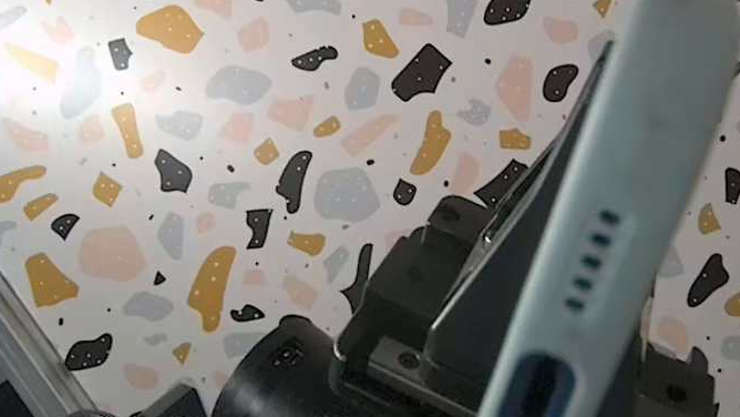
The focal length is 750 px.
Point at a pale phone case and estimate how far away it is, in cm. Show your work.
Position in the image: (592, 285)
Opposite edges: (541, 234), (656, 275)
Size in the image = √((656 - 541)² + (275 - 234)²) = 122 px
Physical size ≈ 1.1 cm
Depth = focal length × physical size / size in the image = 750 × 1.1 / 122 = 6.8 cm
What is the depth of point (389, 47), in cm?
70.4
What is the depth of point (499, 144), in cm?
69.8
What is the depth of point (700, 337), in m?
0.69
